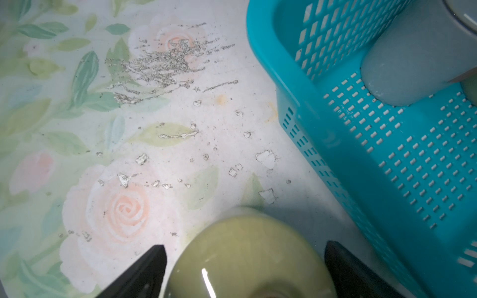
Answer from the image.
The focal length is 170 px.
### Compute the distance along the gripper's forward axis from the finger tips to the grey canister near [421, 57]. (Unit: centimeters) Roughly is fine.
Close to 9 cm.

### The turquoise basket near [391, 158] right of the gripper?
Yes

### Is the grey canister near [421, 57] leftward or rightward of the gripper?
Right, as far as I can tell.

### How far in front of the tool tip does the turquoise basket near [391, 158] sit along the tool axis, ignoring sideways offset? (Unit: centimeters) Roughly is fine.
9 cm or so.

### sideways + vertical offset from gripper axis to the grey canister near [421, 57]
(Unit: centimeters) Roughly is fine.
It's 15 cm to the right and 9 cm up in the gripper's frame.

